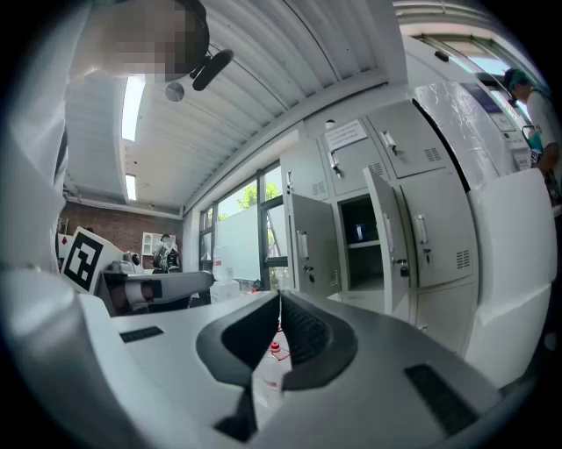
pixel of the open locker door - (x=307, y=241)
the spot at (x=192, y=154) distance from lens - 1.9 metres.
